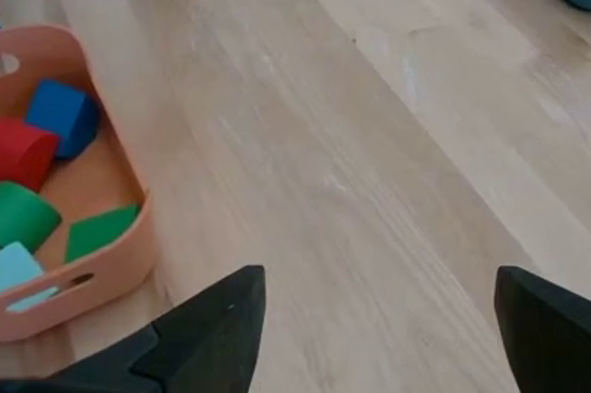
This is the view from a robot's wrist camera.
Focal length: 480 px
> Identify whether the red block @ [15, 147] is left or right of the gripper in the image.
left
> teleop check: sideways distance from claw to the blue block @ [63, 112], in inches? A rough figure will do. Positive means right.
-6
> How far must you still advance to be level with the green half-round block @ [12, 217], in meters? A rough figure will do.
0.12
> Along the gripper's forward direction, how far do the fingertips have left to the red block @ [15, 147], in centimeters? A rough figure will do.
14
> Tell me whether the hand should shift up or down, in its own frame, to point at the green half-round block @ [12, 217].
down
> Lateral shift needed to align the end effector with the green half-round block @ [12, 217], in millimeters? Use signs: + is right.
-170
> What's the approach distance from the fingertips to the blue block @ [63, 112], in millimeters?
167
